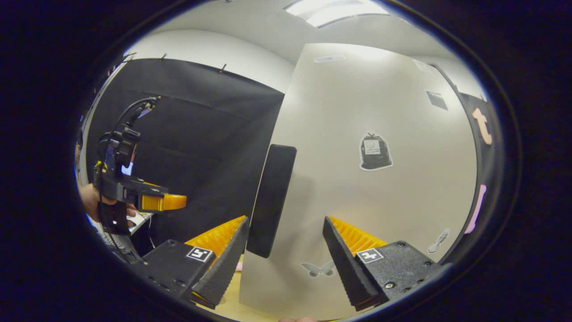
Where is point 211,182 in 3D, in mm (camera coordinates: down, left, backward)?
(131, 483, -807)

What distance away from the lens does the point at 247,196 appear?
2.765 feet

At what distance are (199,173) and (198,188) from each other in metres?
0.121

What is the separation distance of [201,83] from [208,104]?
24.3cm

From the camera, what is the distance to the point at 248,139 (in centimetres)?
90.1

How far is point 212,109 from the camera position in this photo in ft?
3.252

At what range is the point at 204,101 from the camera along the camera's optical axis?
922 mm

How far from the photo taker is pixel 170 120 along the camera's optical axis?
2.580 feet

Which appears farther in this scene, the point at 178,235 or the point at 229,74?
the point at 229,74

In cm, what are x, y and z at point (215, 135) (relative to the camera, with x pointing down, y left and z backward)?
(-24.2, 53.8, -94.7)

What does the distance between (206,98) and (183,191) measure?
0.849 meters

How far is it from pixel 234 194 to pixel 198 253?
789 millimetres

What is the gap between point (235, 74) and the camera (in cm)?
101.8

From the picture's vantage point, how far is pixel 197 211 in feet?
2.457

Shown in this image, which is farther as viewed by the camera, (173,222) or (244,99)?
(244,99)

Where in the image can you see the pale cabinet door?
(375,179)

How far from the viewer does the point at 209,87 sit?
2.947 feet
